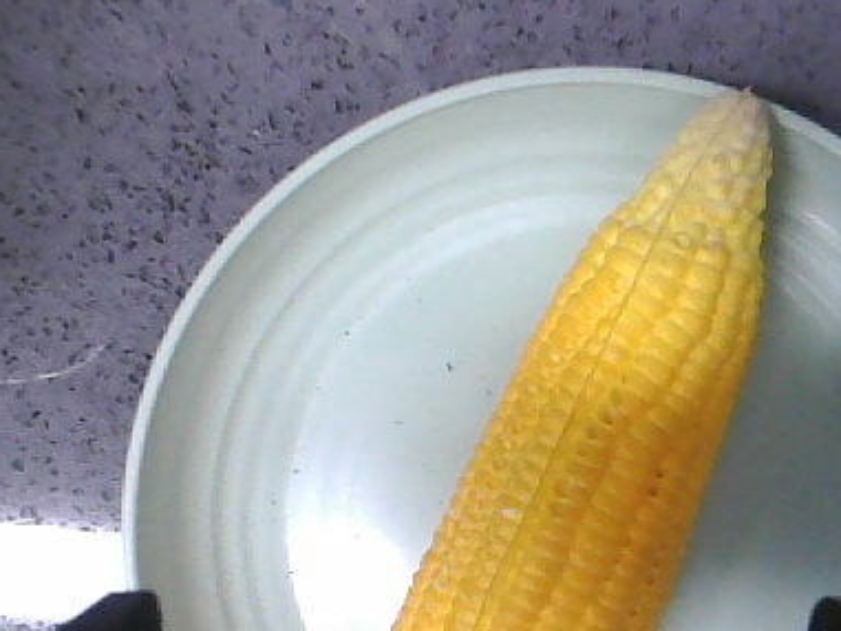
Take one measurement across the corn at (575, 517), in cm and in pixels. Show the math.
Real size ≈ 4.8 cm
Edges: (465, 472), (681, 561)
Size in pixels = √((681 − 465)² + (561 − 472)²) = 234 px
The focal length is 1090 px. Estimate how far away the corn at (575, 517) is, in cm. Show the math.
Depth = focal length × real size / size in pixels = 1090 × 4.8 / 234 = 22.4 cm
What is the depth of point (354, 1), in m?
0.262
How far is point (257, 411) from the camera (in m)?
0.251
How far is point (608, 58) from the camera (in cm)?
25.8
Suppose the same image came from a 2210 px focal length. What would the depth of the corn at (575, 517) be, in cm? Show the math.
Depth = focal length × real size / size in pixels = 2210 × 4.8 / 234 = 45.3 cm
